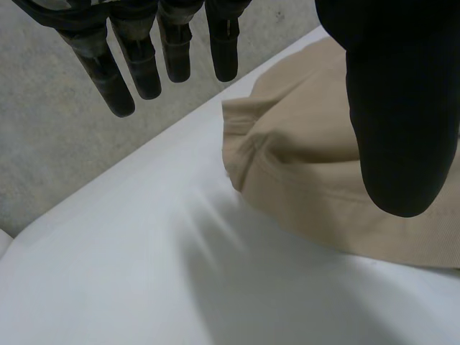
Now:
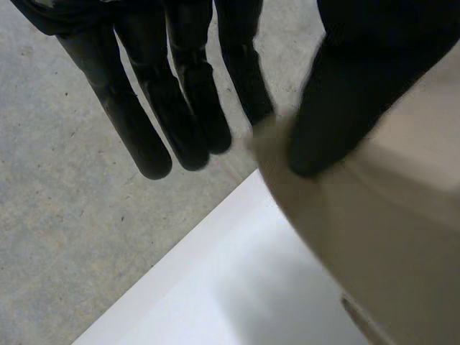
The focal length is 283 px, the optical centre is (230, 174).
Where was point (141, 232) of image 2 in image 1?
[137, 115]
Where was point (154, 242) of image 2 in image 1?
[147, 125]
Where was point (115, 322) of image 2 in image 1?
[116, 175]
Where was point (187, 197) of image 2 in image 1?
[177, 93]
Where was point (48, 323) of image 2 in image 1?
[62, 171]
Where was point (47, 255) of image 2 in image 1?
[61, 120]
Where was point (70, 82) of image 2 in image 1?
out of view
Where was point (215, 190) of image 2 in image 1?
[201, 93]
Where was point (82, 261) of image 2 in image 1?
[89, 130]
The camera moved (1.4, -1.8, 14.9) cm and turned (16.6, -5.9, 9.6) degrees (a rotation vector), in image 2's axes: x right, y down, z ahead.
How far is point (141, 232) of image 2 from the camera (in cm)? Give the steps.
Match in image 1: (137, 115)
Lens distortion: small
With the camera's turn undone = (137, 115) rotated by (-16.6, 5.9, -9.6) degrees = (168, 211)
Disparity in x = 168 - 141 = 27 px
Pixels from centre = 168 - 230 = -62 px
Depth = (focal length * move right - pixels from centre * move ahead) / disparity = (283 * 1.4 - (-62) * 14.9) / 27 = (396.2 - (-923.8)) / 27 = 1320 / 27 = 48.9 cm
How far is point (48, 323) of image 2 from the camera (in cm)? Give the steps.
Match in image 1: (62, 171)
Lens distortion: small
With the camera's turn undone = (62, 171) rotated by (-16.6, 5.9, -9.6) degrees = (100, 279)
Disparity in x = 100 - 48 = 52 px
Pixels from centre = 100 - 230 = -130 px
Depth = (focal length * move right - pixels from centre * move ahead) / disparity = (283 * 1.4 - (-130) * 14.9) / 52 = (396.2 - (-1937)) / 52 = 2333.2 / 52 = 44.9 cm
